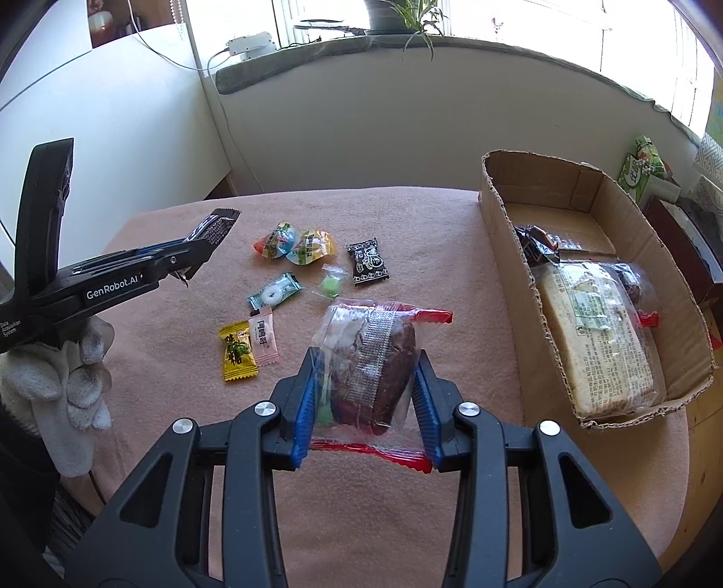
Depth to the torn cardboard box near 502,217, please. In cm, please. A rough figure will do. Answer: 18 centimeters
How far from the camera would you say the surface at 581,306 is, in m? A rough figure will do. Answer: 0.14 meters
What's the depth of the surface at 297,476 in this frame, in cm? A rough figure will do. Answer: 14 centimeters
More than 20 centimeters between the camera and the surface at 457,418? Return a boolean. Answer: false
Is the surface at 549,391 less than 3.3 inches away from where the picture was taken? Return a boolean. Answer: false
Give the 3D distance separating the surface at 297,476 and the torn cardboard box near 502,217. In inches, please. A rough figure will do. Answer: 9 inches
